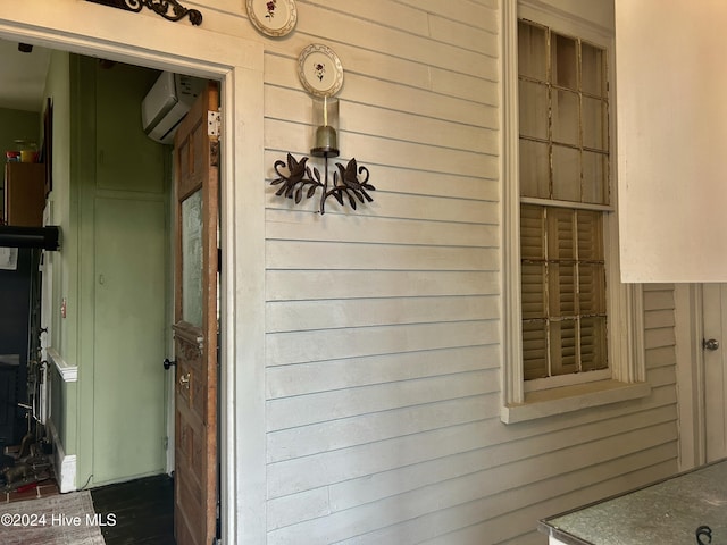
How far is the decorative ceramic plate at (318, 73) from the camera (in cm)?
183.1
